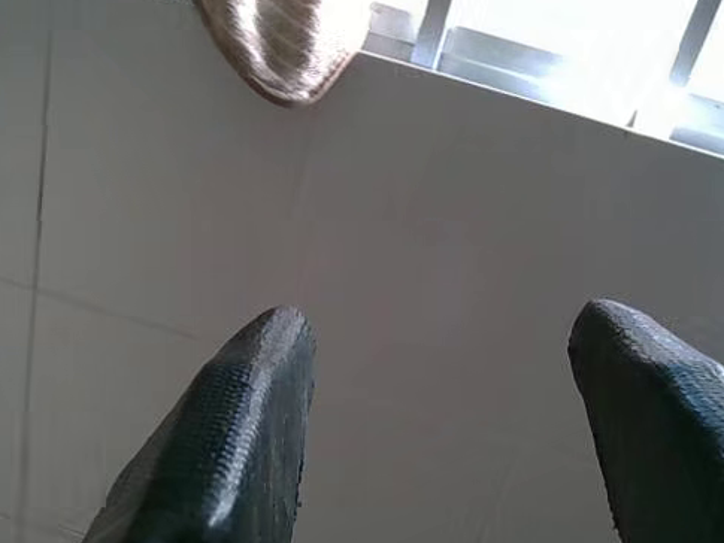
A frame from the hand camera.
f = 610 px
Could you check which is nearer to the camera, point <615, 361> or point <85, 48>?
Of point <615, 361> and point <85, 48>, the camera is closer to point <615, 361>.
For the log: distance between point <85, 48> and point <615, 361> in cm?
Taking depth into account, point <85, 48> and point <615, 361> are 42 cm apart.
Determine the distance from point <133, 152> to point <554, 188>. Use cm.
The straight-line distance between point <133, 152> and point <554, 188> is 28 cm.
Check if point <671, 399> is closer to camera than point <554, 188>. True or false?
true
How far off is point <133, 152> from whoever took this picture in cm?
Point <133, 152> is at a depth of 42 cm.
Is point <568, 124> less than 90 cm away from where the picture was taken? True or false?
true
Say the depth of point <238, 407>. Use cm.
Looking through the camera, point <238, 407> is about 7 cm away.
